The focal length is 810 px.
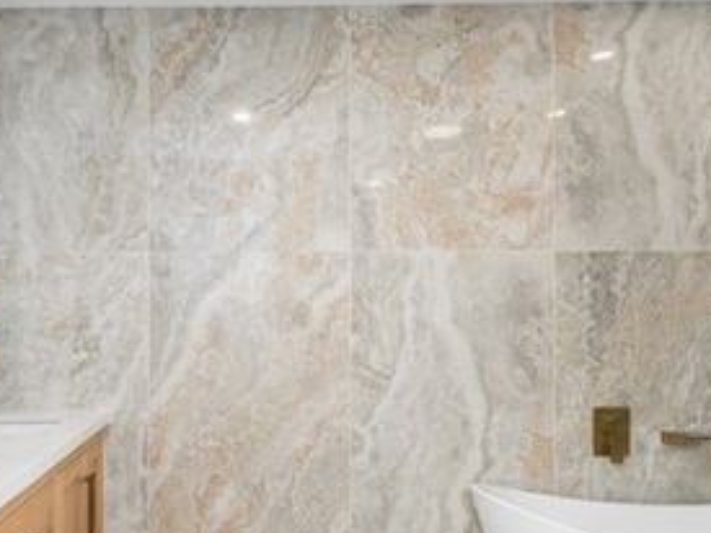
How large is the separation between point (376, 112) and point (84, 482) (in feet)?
5.36

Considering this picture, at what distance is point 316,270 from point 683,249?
1306 millimetres

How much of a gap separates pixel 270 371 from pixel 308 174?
2.35ft

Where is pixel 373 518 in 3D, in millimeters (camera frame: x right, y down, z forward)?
(54, 902, 2865)

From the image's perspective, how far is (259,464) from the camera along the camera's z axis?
2.81m

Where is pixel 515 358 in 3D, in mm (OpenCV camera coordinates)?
(547, 336, 3003)

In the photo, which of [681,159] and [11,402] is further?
[681,159]

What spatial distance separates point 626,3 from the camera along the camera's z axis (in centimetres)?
317

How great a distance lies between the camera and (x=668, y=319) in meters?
3.11

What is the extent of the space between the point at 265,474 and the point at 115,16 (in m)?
1.73

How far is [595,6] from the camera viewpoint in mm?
3158

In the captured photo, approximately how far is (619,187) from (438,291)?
74 centimetres

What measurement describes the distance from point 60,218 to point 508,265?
1606 millimetres

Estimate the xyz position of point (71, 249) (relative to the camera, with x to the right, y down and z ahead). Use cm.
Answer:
(-102, -6, 277)

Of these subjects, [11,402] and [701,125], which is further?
[701,125]

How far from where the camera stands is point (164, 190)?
9.32 ft

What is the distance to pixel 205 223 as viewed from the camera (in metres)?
2.85

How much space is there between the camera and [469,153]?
3034 millimetres

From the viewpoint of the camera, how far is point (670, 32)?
10.5ft

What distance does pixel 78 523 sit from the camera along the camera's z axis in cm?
222
